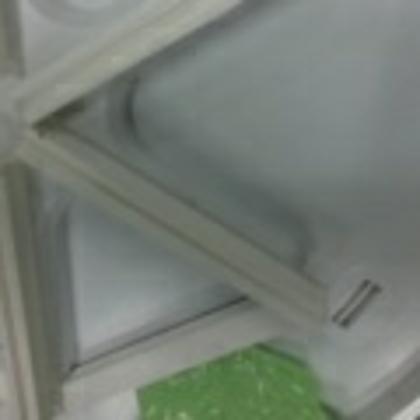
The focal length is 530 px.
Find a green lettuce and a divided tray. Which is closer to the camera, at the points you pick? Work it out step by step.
Green lettuce: pixel (229, 386), depth ≈ 15.8 cm
Divided tray: pixel (183, 232), depth ≈ 12.4 cm
Depths: 12.4 < 15.8
Closer to the camera: divided tray
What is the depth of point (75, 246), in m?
0.150
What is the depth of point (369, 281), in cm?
14.4
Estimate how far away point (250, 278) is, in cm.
12.6
